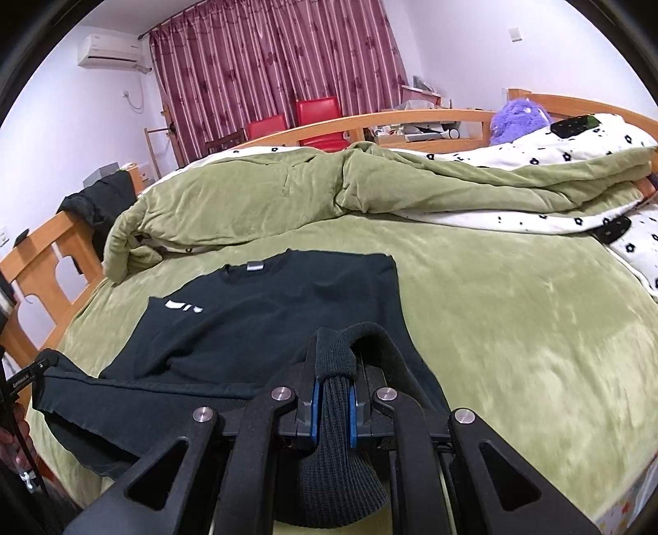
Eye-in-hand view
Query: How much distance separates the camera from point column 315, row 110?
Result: Point column 315, row 110 sits 69.4 in from the camera.
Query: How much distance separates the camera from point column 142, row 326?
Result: Point column 142, row 326 sits 16.3 in from the camera.
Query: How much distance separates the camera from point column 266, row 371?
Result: Point column 266, row 371 sits 11.6 in from the camera.
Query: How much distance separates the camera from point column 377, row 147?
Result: Point column 377, row 147 sits 27.3 in from the camera.
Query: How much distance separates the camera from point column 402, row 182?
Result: Point column 402, row 182 sits 21.4 in from the camera.
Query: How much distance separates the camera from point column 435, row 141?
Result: Point column 435, row 141 sits 38.7 in from the camera.
